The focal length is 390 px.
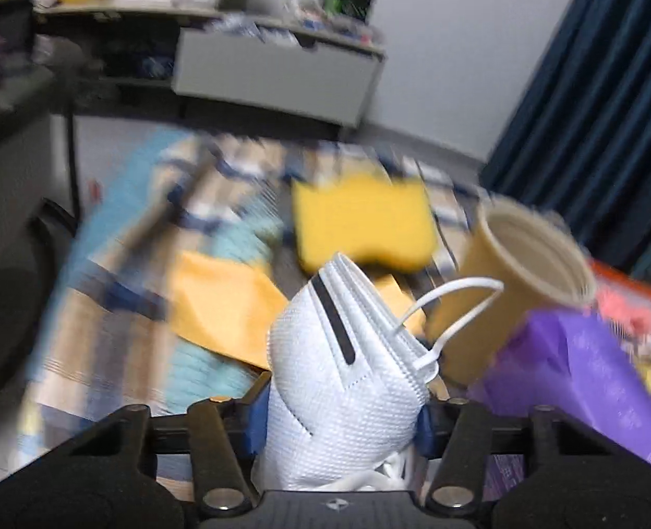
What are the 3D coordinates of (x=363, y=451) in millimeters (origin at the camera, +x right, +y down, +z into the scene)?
(10, 50, 97)

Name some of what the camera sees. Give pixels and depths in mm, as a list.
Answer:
- yellow sponge [362,230]: 256 mm
- tan paper cup [513,281]: 166 mm
- plaid blanket [133,313]: 194 mm
- purple bag [586,381]: 126 mm
- orange cloth [221,302]: 176 mm
- white face mask [341,381]: 102 mm

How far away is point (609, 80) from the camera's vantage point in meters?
0.92

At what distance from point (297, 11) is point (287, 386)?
1.22m

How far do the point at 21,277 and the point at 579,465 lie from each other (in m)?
0.79

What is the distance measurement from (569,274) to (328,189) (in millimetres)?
167

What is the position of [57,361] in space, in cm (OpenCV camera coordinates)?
(-13.1, 4.4, 15.2)

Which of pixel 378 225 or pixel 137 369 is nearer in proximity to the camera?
pixel 137 369

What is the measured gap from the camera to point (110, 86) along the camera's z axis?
1.12 metres

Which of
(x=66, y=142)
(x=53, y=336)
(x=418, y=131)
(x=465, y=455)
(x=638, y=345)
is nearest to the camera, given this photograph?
(x=465, y=455)

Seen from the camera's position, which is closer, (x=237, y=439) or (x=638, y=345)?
(x=237, y=439)

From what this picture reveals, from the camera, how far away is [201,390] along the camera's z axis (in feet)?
0.53

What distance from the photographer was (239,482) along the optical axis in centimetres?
6.3

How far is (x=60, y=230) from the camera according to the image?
0.69m

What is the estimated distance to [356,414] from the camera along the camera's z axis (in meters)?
0.10

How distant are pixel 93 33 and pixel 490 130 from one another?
163.6 cm

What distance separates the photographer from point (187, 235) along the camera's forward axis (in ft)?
0.85

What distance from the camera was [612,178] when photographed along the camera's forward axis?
34.48 inches
